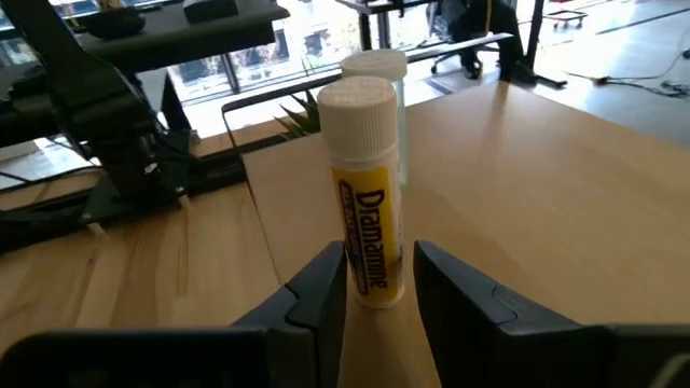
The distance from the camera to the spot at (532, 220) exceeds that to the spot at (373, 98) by 7.1 cm.
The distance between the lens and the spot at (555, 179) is 16.4 cm.
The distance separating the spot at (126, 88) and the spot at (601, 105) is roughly 284.2 cm.
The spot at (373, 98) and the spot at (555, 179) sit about 13.0 cm from each other.
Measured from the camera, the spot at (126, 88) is 38.7 cm away.
